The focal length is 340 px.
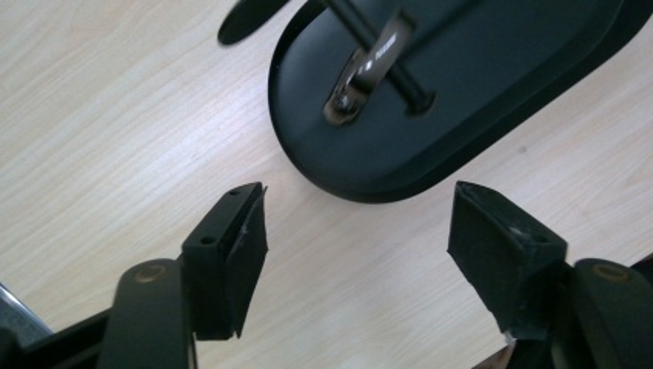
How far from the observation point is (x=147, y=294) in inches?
2.40

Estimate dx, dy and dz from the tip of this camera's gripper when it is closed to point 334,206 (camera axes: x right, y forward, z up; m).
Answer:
(-0.003, 0.156, -0.010)

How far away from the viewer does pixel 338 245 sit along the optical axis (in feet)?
0.907

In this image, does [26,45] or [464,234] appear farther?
[26,45]

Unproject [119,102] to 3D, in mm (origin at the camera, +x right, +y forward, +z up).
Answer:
(-153, 244, 61)

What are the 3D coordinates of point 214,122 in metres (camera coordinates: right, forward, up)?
(-0.084, 0.251, 0.047)

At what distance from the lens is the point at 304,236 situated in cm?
27.3

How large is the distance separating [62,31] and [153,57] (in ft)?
0.205

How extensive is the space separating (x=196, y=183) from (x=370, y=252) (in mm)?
151

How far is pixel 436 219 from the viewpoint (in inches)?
10.89

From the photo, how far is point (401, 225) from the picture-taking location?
27.6 cm

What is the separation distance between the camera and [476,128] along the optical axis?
0.859 feet

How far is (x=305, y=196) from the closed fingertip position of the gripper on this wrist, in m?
0.155

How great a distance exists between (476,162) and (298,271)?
17.1cm

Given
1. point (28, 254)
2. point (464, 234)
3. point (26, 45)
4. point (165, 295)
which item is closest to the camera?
point (165, 295)

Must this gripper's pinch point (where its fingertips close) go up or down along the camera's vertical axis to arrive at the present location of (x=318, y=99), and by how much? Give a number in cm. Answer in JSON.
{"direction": "up", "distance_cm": 7.2}

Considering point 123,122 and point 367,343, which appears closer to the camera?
point 123,122

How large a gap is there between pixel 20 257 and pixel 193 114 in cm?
18.1

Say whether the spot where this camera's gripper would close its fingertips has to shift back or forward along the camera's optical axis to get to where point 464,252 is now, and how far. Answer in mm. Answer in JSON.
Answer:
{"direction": "back", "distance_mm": 18}

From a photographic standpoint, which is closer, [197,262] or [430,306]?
[197,262]

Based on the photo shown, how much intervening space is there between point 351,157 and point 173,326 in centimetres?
21.7

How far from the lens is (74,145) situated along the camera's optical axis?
0.248 m

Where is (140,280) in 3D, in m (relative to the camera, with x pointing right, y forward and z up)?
(-0.036, 0.065, -0.019)

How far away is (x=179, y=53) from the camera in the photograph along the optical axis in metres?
0.240

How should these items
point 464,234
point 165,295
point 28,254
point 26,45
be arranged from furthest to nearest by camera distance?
point 28,254 → point 26,45 → point 464,234 → point 165,295

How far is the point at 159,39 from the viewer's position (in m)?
0.238

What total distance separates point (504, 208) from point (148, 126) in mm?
248
